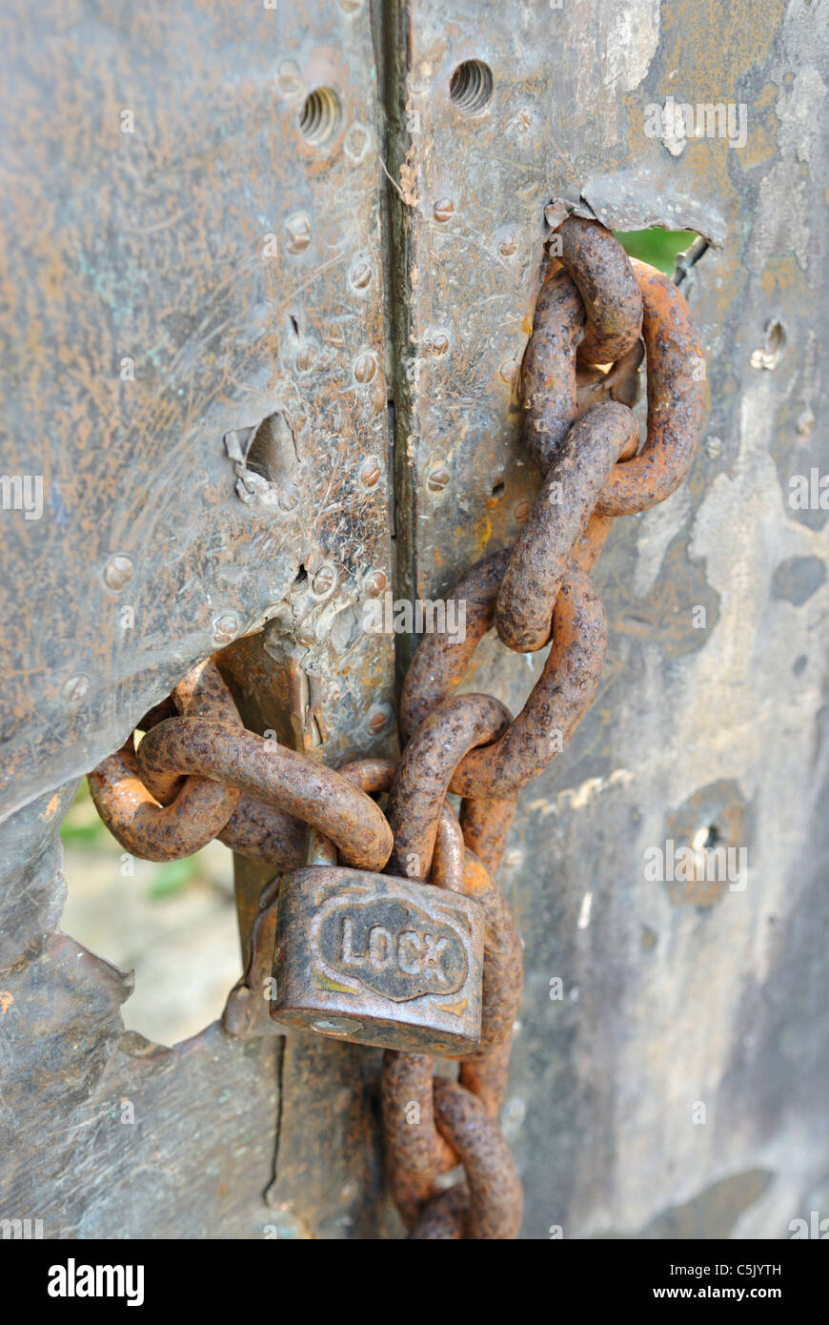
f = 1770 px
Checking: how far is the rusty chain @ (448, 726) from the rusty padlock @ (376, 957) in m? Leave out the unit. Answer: 0.064
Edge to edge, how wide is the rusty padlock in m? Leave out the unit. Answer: 0.060
